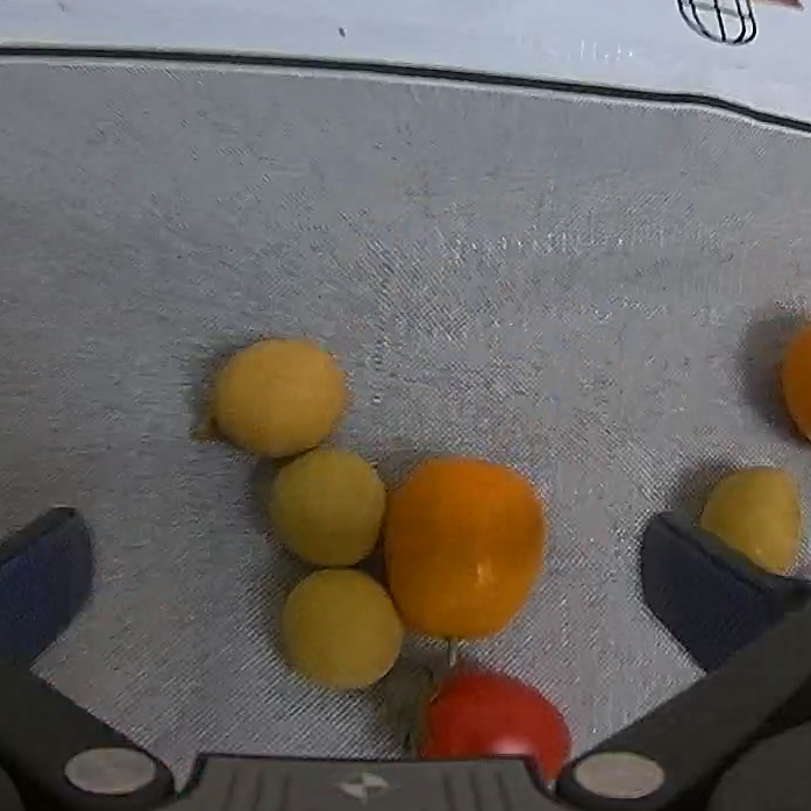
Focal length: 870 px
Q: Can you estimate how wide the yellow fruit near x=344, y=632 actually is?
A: 0.026 m
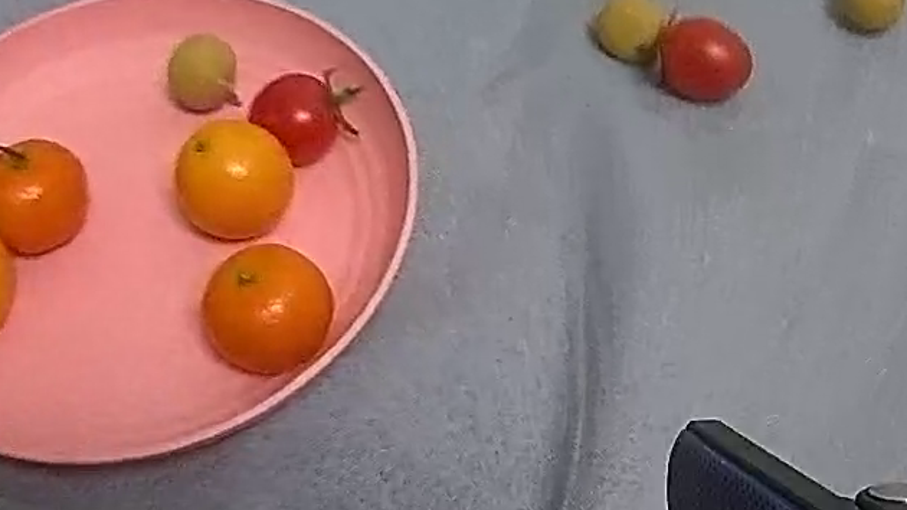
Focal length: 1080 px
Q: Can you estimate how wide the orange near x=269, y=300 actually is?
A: 0.039 m
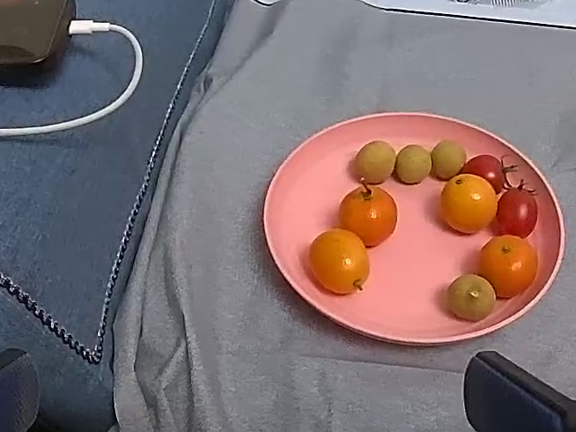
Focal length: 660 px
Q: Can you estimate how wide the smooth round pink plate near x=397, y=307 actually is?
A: 0.197 m
